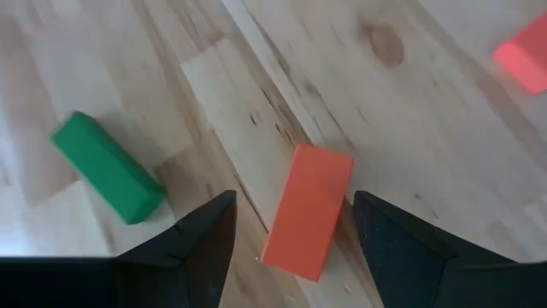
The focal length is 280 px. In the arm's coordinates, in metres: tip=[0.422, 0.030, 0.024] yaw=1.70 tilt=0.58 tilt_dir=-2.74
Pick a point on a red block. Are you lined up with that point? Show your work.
Red block: pixel (308, 211)
Going straight down, the gripper lands at: (305, 206)
Gap right in the picture: about 0.002 m
Gap up in the picture: about -0.002 m
Picture right, in the arm's axes = (cos(yaw), sin(yaw)) = (cos(1.70), sin(1.70)) = (-0.129, 0.992)
Picture up, in the arm's axes = (-sin(yaw), cos(yaw)) = (-0.992, -0.129)
Move = gap right * picture right + gap up * picture up = 0.002 * (-0.129, 0.992) + (-0.002) * (-0.992, -0.129) = (0.002, 0.002) m
Target = tip + move = (0.422, 0.030) + (0.002, 0.002) = (0.424, 0.032) m
Length of the move = sqrt(0.002^2 + 0.002^2) = 0.003 m
Lined up (within 0.02 m)? 0.003 < 0.02, so yes
